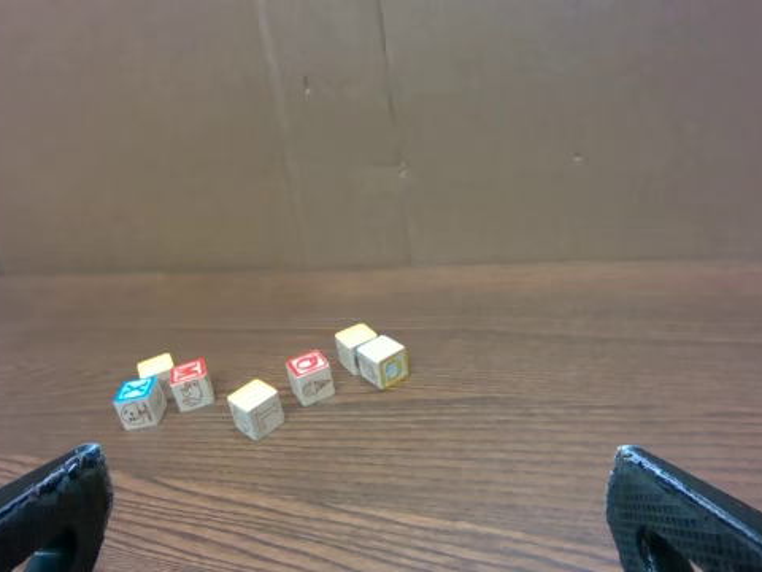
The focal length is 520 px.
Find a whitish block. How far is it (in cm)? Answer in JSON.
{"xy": [357, 334], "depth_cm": 45.7}
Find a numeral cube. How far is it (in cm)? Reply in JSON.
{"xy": [140, 402], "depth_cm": 42.4}
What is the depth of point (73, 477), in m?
0.083
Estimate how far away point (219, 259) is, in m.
0.757
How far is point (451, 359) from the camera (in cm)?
45.1
